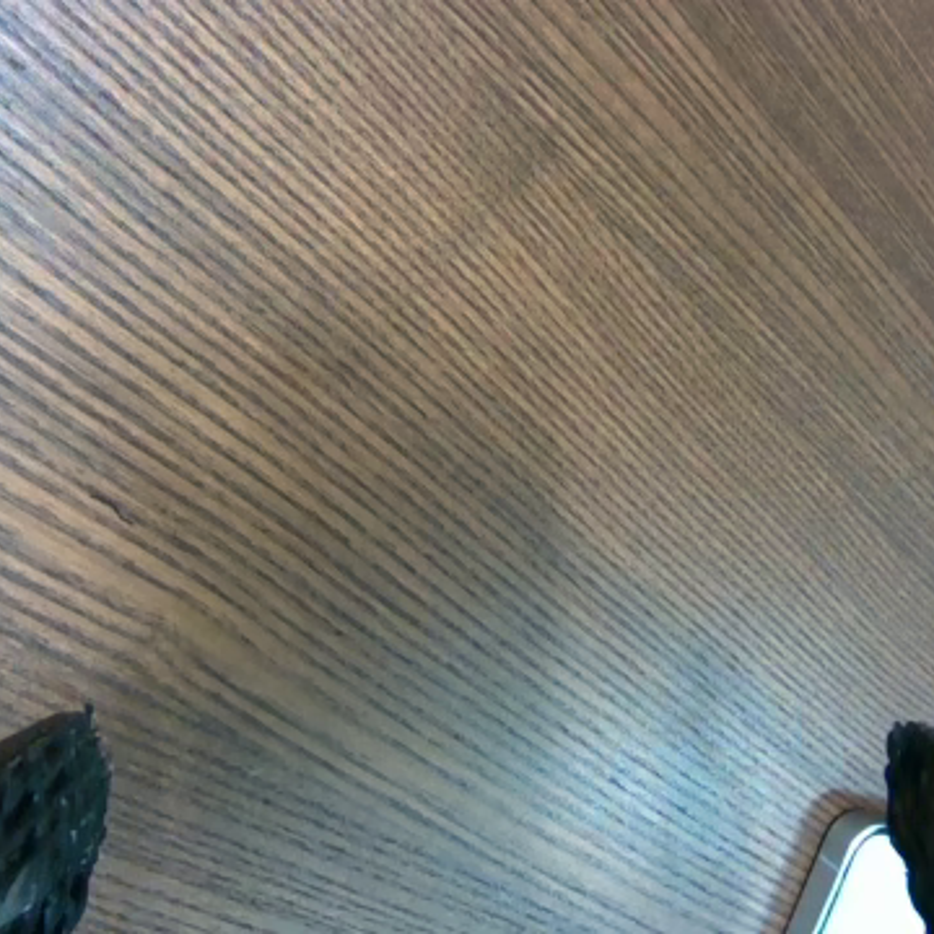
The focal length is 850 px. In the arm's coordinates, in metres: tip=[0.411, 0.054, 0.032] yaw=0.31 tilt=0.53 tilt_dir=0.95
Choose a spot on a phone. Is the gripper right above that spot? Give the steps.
Phone: pixel (870, 893)
Going straight down, the gripper lands at: (386, 640)
Offset right in the picture ≈ 0.112 m
Offset up in the picture ≈ -0.075 m
Picture right, in the arm's axes = (cos(yaw), sin(yaw)) = (cos(0.31), sin(0.31)) = (0.952, 0.305)
Picture up, in the arm's axes = (-sin(yaw), cos(yaw)) = (-0.305, 0.952)
Move = offset right × picture right + offset up × picture up = 0.112 × (0.952, 0.305) + (-0.075) × (-0.305, 0.952) = (0.129, -0.037) m
New position = tip + move = (0.411, 0.054) + (0.129, -0.037) = (0.540, 0.017) m
Distance to move = √(0.129² + (-0.037)²) = 0.134 m
Lined up (within 0.02 m)? 0.134 ≥ 0.02, so no
